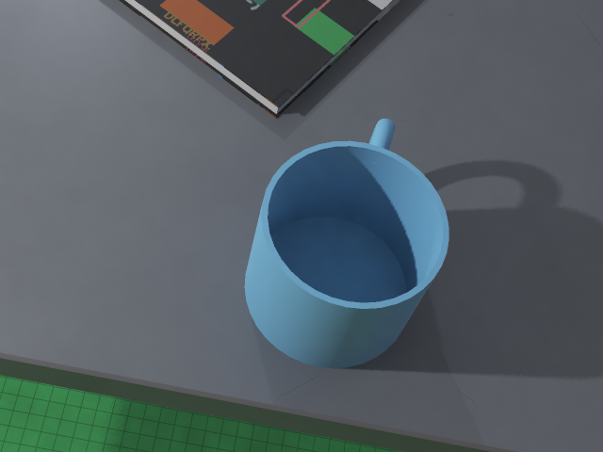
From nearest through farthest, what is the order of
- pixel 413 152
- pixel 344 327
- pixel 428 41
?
pixel 344 327 → pixel 413 152 → pixel 428 41

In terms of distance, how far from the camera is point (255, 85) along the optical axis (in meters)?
0.582

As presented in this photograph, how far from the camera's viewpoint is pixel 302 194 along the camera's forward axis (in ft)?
1.723

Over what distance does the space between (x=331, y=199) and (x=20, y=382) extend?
1.021 meters

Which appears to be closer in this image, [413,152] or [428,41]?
[413,152]

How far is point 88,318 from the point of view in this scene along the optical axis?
0.510 m

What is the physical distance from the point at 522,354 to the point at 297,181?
6.07 inches

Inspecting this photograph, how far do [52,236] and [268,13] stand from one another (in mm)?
192

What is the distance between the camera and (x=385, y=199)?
1.719 ft

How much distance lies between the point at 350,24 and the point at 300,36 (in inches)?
1.35

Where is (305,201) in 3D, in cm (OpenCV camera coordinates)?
(0.2, -1.3, 53.5)

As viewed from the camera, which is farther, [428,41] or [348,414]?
[428,41]

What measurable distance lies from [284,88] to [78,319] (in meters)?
0.179

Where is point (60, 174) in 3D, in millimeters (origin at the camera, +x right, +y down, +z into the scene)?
(-131, -28, 548)

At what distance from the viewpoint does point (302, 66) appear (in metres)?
0.594

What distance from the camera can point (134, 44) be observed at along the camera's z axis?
59.7cm

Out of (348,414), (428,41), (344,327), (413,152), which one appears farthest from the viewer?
(428,41)

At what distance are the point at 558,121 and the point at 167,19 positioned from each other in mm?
245

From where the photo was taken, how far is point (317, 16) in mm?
614

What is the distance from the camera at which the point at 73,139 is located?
55.9cm

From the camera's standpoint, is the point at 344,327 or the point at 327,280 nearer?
the point at 344,327

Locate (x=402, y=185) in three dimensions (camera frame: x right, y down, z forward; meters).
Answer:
(0.051, -0.021, 0.505)

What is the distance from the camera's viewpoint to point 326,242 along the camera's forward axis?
21.57 inches
